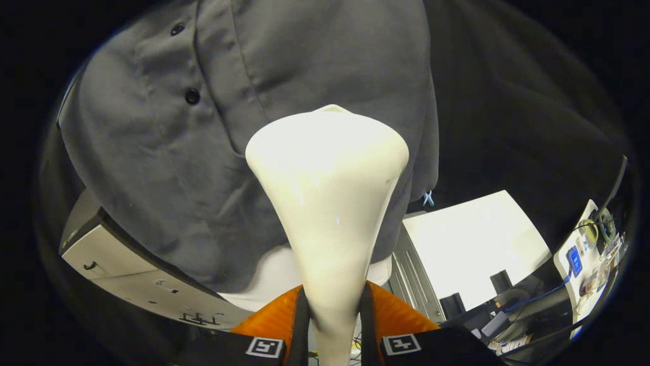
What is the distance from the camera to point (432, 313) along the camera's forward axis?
448mm

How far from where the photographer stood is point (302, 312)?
9.2cm

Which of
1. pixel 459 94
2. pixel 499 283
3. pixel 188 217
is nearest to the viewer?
pixel 188 217

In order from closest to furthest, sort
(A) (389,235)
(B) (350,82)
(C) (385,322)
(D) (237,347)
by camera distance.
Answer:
(D) (237,347) < (C) (385,322) < (B) (350,82) < (A) (389,235)

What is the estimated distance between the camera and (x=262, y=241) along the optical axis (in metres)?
0.25

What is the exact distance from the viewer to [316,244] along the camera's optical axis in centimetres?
11.3

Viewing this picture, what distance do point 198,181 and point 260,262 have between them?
17.7 centimetres

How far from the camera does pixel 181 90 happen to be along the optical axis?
12.9 centimetres

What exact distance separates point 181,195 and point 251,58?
0.17 metres

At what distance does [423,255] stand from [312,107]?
0.55 meters

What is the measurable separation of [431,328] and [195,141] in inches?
9.14

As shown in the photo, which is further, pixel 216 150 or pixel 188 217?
pixel 188 217

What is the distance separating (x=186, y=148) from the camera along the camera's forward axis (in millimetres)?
164

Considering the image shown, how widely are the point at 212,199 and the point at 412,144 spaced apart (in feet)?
0.72

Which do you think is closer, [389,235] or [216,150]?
[216,150]

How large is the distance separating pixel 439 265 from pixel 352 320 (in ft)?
1.69

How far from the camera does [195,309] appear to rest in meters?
0.48

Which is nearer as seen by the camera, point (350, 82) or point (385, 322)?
point (385, 322)

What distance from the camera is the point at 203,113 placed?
149mm

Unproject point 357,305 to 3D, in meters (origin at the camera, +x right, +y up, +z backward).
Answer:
(0.020, -0.088, -0.108)

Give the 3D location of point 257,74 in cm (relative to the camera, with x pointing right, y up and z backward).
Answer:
(-5.6, 10.4, -14.3)

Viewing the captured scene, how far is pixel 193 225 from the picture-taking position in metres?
0.22

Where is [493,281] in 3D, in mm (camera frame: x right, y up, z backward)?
(498, -316, -388)
